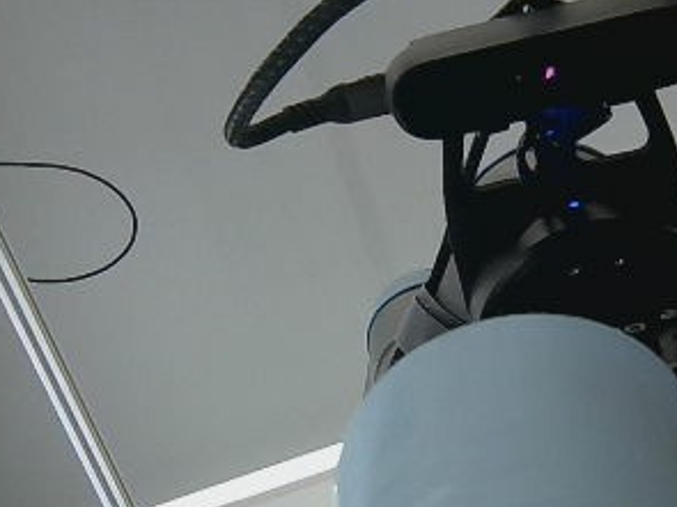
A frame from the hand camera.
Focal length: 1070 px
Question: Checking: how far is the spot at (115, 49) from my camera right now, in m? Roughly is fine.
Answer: 2.2 meters

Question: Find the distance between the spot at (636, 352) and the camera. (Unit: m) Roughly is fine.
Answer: 0.2 meters

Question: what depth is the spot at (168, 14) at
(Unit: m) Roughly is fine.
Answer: 2.1 meters

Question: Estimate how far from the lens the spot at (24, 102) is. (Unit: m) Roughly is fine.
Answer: 2.2 meters

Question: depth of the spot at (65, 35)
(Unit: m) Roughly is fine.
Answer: 2.2 meters

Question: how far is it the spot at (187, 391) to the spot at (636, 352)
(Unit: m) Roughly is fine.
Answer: 2.3 meters

